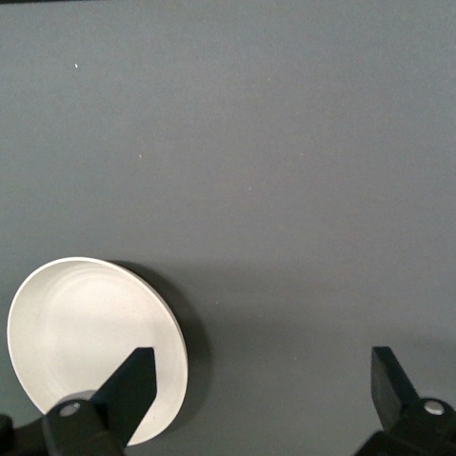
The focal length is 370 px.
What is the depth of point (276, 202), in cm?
32.5
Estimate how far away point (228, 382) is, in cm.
36.8
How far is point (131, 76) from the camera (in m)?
0.33
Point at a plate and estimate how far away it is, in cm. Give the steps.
Pixel: (82, 311)
Edges: (10, 313), (187, 378)
Apparent span = √((187 − 10)² + (378 − 313)²) = 189 px
Real span ≈ 19.0 cm
Depth = focal length × real span ÷ apparent span = 370 × 19.0 ÷ 189 = 37.2 cm
